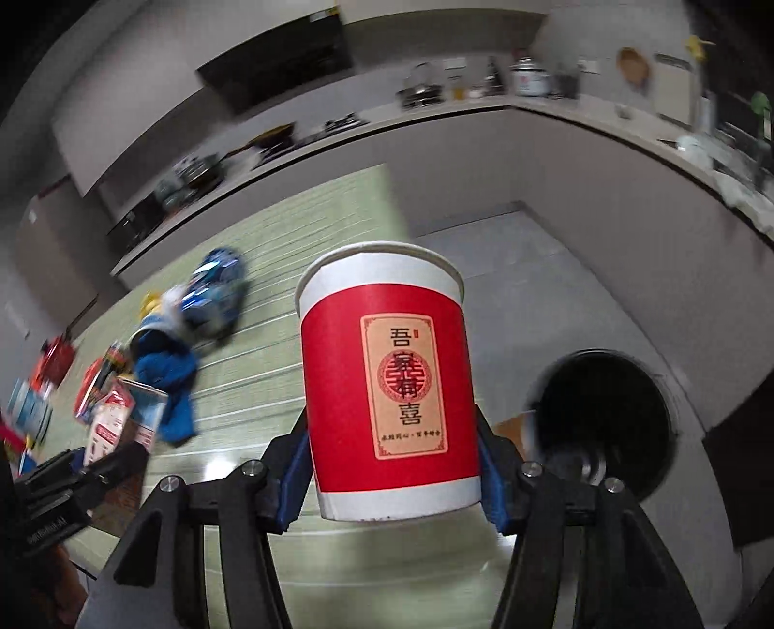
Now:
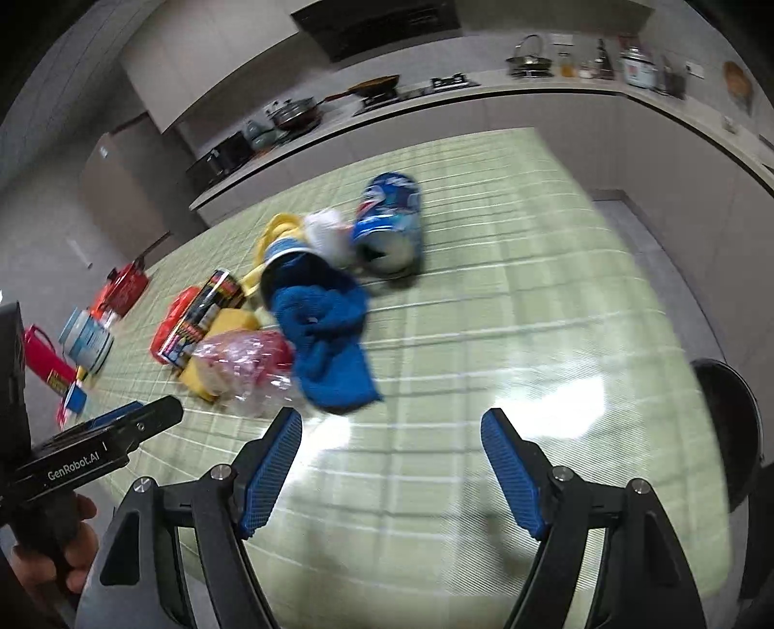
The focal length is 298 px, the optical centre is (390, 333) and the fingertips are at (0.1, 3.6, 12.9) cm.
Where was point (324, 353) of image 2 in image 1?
[171, 404]
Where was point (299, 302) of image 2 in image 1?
[148, 367]
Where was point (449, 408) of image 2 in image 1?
[235, 436]
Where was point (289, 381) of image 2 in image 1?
[147, 426]
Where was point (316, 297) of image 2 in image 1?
[160, 362]
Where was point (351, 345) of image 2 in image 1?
[183, 397]
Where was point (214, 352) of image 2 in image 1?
[103, 409]
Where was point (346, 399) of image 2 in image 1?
[177, 436]
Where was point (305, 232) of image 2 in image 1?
[162, 308]
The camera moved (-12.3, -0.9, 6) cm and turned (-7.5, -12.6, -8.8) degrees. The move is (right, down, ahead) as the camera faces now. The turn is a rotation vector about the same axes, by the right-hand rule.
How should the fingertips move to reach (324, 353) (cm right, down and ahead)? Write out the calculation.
Match in image 1: (171, 404)
Lens distortion: too large to triangulate
Depth by eye ≈ 21.7 cm
Right of the camera = (x − centre x) × depth / focal length = (324 − 390) × 21.7 / 298 = -4.8 cm
Down from the camera = (y − centre y) × depth / focal length = (353 − 333) × 21.7 / 298 = 1.5 cm
From the fingertips = (right, down, depth) − fingertips = (-4.8, 1.5, 21.7) − (0.1, 3.6, 12.9) = (-4.9, -2.1, 8.8) cm
Between the fingers? no
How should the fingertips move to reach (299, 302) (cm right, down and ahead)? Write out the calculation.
Match in image 1: (148, 367)
Lens distortion: too large to triangulate
Depth by eye ≈ 21.7 cm
Right of the camera ≈ -6.9 cm
Down from the camera ≈ -2.3 cm
From the fingertips = (right, down, depth) − fingertips = (-6.9, -2.3, 21.7) − (0.1, 3.6, 12.9) = (-7.0, -5.9, 8.8) cm
Between the fingers? no
